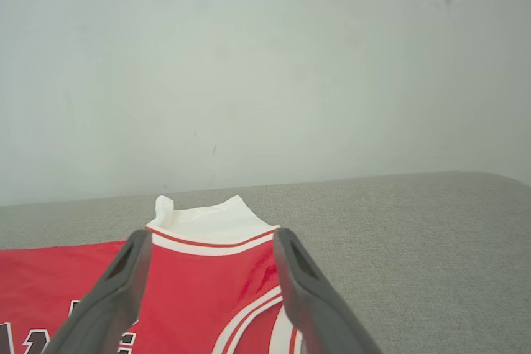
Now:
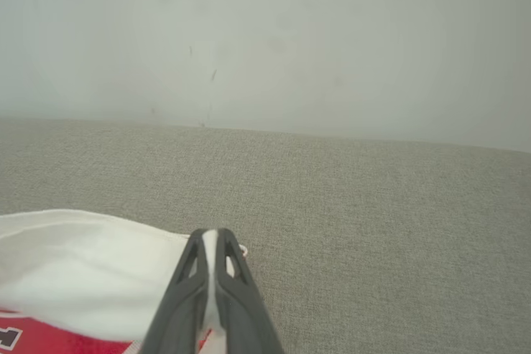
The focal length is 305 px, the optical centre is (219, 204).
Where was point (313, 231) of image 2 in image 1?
[319, 236]
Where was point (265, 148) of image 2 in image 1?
[268, 193]
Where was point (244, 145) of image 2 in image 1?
[252, 194]
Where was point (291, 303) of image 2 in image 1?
hidden
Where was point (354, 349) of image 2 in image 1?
[366, 298]
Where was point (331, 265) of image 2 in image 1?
[337, 254]
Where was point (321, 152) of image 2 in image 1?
[310, 190]
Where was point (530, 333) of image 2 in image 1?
[481, 271]
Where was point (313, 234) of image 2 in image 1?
[319, 238]
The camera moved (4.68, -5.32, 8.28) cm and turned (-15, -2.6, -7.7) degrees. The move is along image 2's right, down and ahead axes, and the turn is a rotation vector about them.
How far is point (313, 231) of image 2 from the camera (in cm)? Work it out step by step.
In image 1: (319, 236)
Lens distortion: small
Corrected for the turn = (319, 236) rotated by (15, 2.6, 7.7) degrees = (335, 170)
Parallax in y = 170 − 231 = -61 px
Pixels from centre = 170 − 204 = -34 px
Depth = (focal length × move down − pixels from centre × move ahead) ÷ parallax = (305 × (-5.32) − (-34) × 8.28) ÷ (-61) = (-1622.6 − (-281.52)) ÷ (-61) = -1341.08 ÷ (-61) = 22.0 cm
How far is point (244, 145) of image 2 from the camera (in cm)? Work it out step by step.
In image 1: (252, 194)
Lens distortion: small
Corrected for the turn = (252, 194) rotated by (15, 2.6, 7.7) degrees = (274, 117)
Parallax in x = 274 − 244 = 30 px
Pixels from centre = 274 − 219 = 55 px
Depth = (focal length × move right − pixels from centre × move ahead) ÷ parallax = (305 × 4.68 − 55 × 8.28) ÷ 30 = (1427.4 − 455.4) ÷ 30 = 972 ÷ 30 = 32.4 cm
